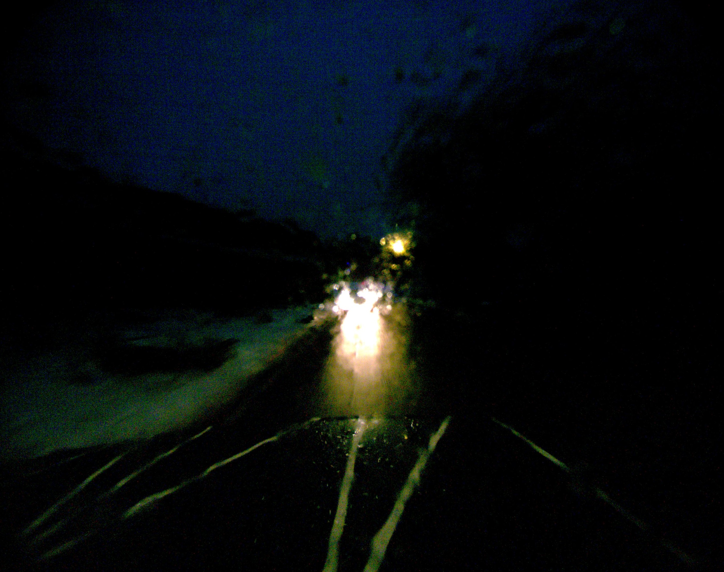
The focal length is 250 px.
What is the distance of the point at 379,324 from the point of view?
9.16 m

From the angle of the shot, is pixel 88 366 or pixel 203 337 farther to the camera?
pixel 203 337

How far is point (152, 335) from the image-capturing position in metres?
8.16

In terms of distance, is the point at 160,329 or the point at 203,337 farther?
the point at 160,329

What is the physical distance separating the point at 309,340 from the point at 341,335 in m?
1.29

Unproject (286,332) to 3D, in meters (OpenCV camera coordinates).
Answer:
(-2.81, 1.58, 9.28)

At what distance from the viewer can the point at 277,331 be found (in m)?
9.25

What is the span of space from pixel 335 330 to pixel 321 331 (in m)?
0.52

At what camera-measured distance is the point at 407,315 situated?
11664mm

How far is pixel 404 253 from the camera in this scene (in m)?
25.3

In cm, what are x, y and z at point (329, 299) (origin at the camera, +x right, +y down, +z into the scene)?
(-395, 126, 2975)

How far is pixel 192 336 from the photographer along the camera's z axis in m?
8.07

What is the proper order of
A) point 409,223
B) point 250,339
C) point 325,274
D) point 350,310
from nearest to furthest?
point 250,339 < point 409,223 < point 350,310 < point 325,274

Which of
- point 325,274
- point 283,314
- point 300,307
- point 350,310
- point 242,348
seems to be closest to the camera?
point 242,348

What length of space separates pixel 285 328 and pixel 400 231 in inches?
295

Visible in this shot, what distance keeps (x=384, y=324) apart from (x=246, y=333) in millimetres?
4807

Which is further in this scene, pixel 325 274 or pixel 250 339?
pixel 325 274

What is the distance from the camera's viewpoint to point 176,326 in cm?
979

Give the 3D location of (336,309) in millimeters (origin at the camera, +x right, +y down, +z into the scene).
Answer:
(-2038, 1518, 18940)

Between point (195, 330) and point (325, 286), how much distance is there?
66.4 feet

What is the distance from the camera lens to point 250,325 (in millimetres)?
10686

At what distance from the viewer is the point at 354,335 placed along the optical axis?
8794 millimetres

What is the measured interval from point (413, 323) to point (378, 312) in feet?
12.2
